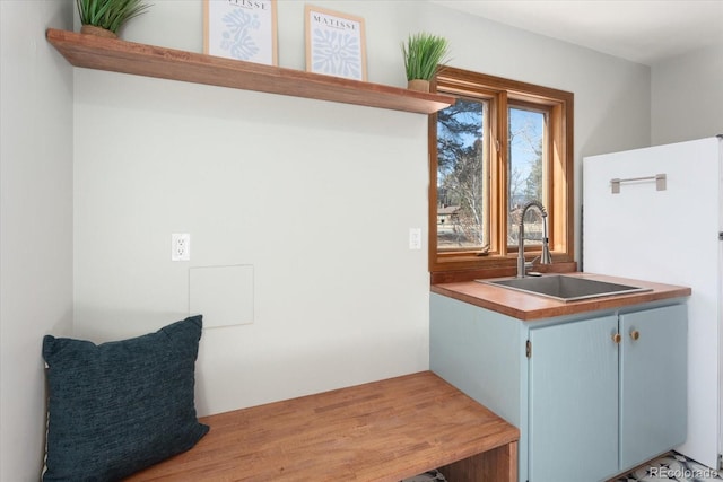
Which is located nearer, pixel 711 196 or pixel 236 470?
pixel 236 470

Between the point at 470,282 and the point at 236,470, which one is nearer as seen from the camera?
the point at 236,470

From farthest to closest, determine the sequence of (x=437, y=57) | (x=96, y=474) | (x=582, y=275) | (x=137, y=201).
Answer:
1. (x=582, y=275)
2. (x=437, y=57)
3. (x=137, y=201)
4. (x=96, y=474)

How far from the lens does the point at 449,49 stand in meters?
2.05

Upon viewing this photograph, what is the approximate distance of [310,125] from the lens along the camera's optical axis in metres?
1.70

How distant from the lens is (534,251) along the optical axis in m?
2.46

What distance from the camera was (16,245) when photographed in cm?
92

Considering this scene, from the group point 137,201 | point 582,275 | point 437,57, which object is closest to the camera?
point 137,201

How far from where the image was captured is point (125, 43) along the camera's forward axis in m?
1.19

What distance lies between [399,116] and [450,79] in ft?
1.44

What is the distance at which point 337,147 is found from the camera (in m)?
1.76

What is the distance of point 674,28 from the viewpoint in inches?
89.9

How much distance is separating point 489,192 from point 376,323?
44.0 inches

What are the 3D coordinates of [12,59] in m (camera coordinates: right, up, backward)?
(-0.87, 0.46, -0.91)

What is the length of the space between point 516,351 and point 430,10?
181cm

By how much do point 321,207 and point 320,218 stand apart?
54 mm

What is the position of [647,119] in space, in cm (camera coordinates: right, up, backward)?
(224, 95, -284)

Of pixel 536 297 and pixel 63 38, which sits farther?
pixel 536 297

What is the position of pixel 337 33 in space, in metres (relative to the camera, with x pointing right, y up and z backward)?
(-0.12, 1.00, -1.74)

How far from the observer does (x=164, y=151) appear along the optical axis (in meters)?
1.46

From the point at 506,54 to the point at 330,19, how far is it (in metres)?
1.16

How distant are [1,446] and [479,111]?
2.51 metres

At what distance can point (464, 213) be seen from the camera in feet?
7.38
